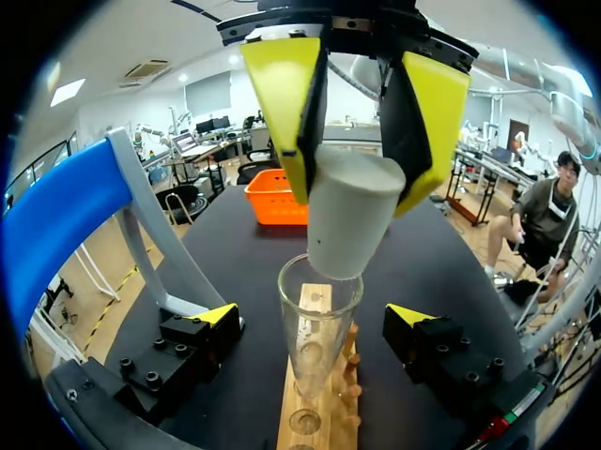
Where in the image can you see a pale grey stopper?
[346,220]

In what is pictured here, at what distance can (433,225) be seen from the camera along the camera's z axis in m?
0.433

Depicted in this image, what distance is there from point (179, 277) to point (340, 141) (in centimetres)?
156.9

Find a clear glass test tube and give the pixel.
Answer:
[317,327]

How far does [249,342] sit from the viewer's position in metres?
0.224

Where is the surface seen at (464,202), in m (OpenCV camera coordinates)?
(2.265, -0.474, 2.263)

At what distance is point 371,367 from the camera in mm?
191

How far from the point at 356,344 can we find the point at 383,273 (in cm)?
13.9

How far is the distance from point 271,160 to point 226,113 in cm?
453.0

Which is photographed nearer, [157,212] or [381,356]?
[157,212]

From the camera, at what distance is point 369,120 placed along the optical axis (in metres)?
4.391

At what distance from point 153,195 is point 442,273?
17.17 inches

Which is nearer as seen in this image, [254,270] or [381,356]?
[381,356]

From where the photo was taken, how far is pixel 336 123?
322.0 centimetres

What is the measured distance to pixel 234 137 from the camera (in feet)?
6.913

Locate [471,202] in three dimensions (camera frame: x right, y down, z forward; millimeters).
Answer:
(2446, -474, 2260)

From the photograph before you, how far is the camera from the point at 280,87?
0.205 feet

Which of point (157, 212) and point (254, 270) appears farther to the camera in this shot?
point (254, 270)

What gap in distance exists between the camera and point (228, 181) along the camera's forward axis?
2.845 metres
